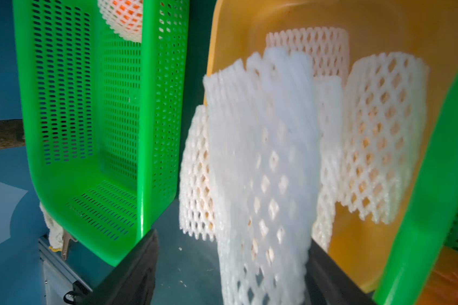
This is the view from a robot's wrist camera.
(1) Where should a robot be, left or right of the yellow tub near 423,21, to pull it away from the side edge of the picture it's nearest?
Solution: left
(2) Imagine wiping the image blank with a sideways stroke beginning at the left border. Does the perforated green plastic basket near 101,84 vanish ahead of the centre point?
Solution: yes
